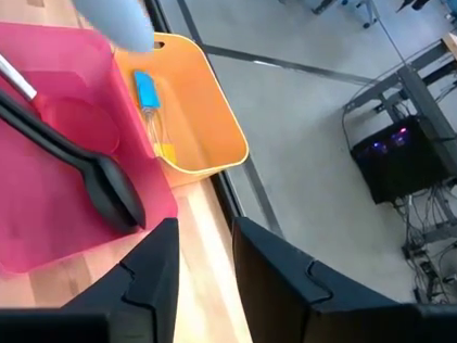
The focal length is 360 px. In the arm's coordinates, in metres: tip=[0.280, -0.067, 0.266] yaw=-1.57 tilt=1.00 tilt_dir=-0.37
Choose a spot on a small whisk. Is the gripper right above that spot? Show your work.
Small whisk: at (148, 100)
Spot straight below the gripper: (40, 334)
Error right in the picture ≈ 0.081 m
Error up in the picture ≈ 0.300 m
Picture right, in the arm's axes = (cos(yaw), sin(yaw)) = (cos(-1.57), sin(-1.57)) = (0.001, -1.000)
Picture up, in the arm's axes = (-sin(yaw), cos(yaw)) = (1.000, 0.001)
Move = error right × picture right + error up × picture up = 0.081 × (0.001, -1.000) + 0.300 × (1.000, 0.001) = (0.300, -0.081) m
New position = tip + move = (0.280, -0.067) + (0.300, -0.081) = (0.580, -0.148) m
Distance to move = √(0.300² + (-0.081)²) = 0.311 m
Lined up (within 0.02 m)? 0.311 ≥ 0.02, so no
